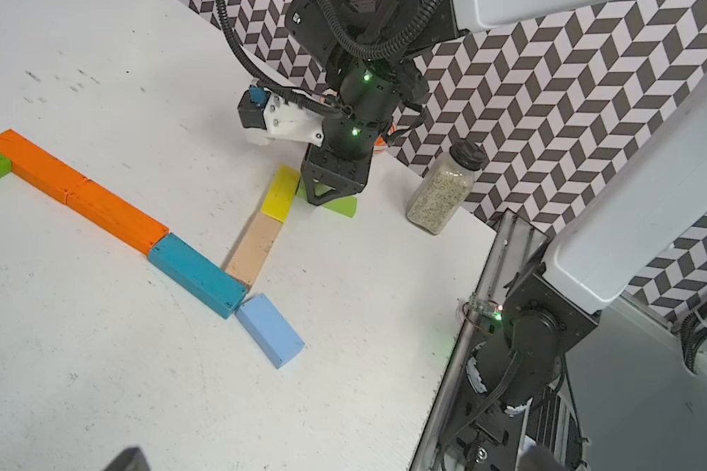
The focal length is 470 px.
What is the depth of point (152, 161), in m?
0.52
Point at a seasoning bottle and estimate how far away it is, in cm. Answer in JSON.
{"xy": [449, 181], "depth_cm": 56.7}
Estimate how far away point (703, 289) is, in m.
0.65
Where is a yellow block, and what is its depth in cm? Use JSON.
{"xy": [279, 199], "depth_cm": 53.7}
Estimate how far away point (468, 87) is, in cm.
68.4
